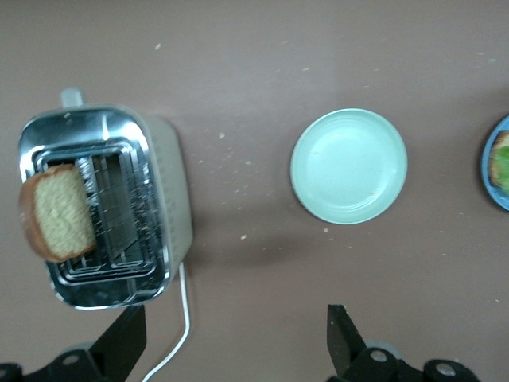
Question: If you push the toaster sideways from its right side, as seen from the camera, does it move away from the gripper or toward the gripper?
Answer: away from the gripper

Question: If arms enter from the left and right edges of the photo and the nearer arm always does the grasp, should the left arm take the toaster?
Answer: yes

